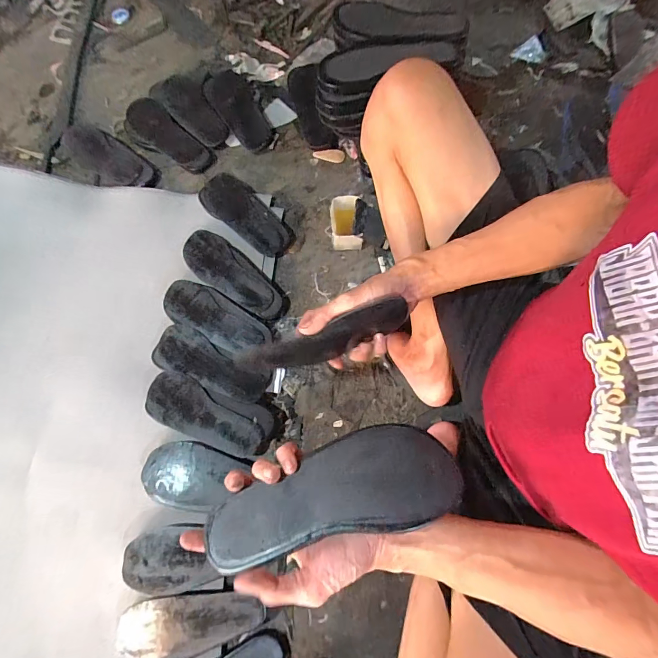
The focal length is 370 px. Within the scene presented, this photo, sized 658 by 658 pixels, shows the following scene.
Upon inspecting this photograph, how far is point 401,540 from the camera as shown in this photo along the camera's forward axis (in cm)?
33.3

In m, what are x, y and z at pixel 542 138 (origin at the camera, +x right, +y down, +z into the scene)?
(0.456, -0.409, 0.818)

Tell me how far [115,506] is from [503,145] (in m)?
1.055

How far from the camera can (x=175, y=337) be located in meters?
0.726

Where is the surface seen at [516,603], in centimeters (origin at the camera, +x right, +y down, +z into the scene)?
(16.2, 23.7, 31.9)

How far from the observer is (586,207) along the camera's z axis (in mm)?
400

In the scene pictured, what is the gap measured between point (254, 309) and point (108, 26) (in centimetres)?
97.1

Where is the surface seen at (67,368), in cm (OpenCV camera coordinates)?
(-52.2, 8.0, 73.0)

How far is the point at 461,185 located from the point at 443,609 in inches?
19.62

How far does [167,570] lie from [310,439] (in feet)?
0.997

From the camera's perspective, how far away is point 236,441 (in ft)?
2.090

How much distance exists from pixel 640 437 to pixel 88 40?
1463mm

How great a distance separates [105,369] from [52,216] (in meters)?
0.361

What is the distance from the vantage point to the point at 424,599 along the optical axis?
41.5cm

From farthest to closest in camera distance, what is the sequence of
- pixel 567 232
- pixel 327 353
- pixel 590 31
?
1. pixel 590 31
2. pixel 327 353
3. pixel 567 232

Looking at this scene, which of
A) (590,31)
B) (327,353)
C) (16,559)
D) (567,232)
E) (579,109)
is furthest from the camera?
(590,31)

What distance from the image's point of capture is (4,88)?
3.242ft

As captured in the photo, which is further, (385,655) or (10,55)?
(10,55)

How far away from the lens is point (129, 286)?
2.632ft

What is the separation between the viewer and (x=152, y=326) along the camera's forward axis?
0.759 metres

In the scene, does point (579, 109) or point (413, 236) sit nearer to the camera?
point (413, 236)

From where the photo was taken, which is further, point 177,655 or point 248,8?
point 248,8

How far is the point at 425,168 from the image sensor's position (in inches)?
18.92
